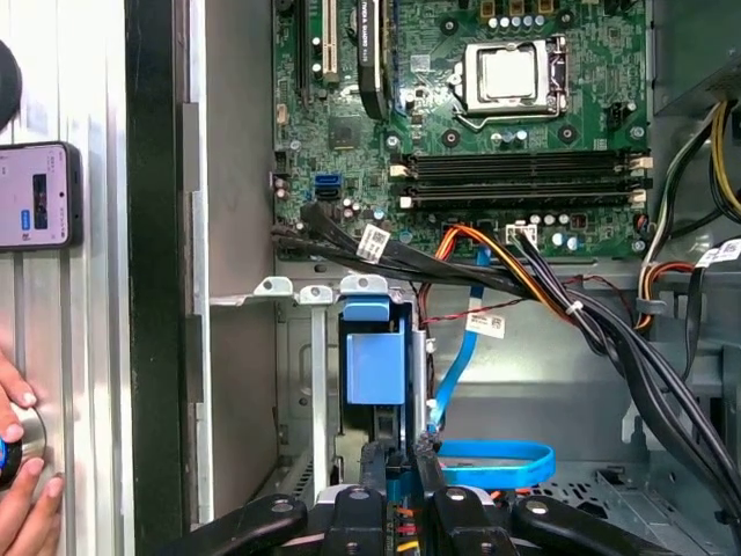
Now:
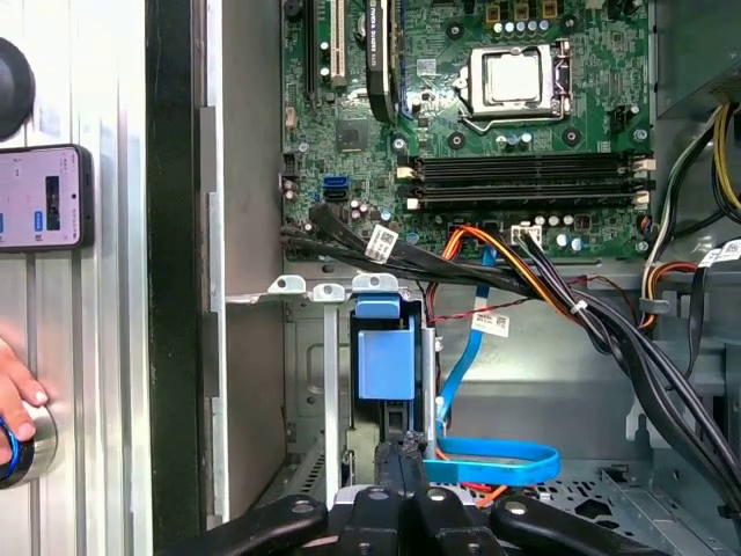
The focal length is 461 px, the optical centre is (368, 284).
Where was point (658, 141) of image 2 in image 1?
[655, 139]
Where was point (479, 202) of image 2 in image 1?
[474, 200]
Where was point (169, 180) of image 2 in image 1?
[151, 178]
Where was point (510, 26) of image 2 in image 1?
[505, 21]
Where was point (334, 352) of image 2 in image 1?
[321, 356]
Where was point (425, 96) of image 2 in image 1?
[419, 93]
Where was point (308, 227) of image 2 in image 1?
[300, 226]
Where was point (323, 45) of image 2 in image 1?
[315, 41]
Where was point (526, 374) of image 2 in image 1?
[522, 375]
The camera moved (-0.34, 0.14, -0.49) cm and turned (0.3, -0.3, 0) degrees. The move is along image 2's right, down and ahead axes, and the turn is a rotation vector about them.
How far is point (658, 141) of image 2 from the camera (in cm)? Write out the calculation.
In image 1: (655, 139)
Lens distortion: small
Without the rotation = (655, 139) rotated by (-0.3, 0.3, 0) degrees = (658, 141)
Shift in x = 658 - 658 = 0 px, too small to triangulate
Estimated depth ≈ 30.4 cm
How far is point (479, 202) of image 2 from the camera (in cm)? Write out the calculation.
In image 1: (474, 200)
Lens distortion: small
Without the rotation = (474, 200) rotated by (-0.3, 0.3, 0) degrees = (476, 202)
Shift in x = 476 - 479 = -3 px, too small to triangulate
Estimated depth ≈ 28.7 cm
